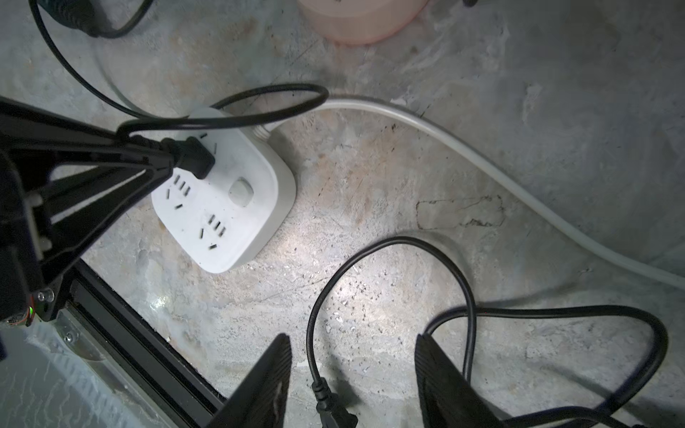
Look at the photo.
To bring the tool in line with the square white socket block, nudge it left.
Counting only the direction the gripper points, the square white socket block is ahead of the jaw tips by 9.3 centimeters.
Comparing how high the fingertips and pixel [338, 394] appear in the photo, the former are higher.
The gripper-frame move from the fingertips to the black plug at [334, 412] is 1.1 centimeters left, 11.1 centimeters down and 3.3 centimeters forward.
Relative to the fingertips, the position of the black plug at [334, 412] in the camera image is lower.
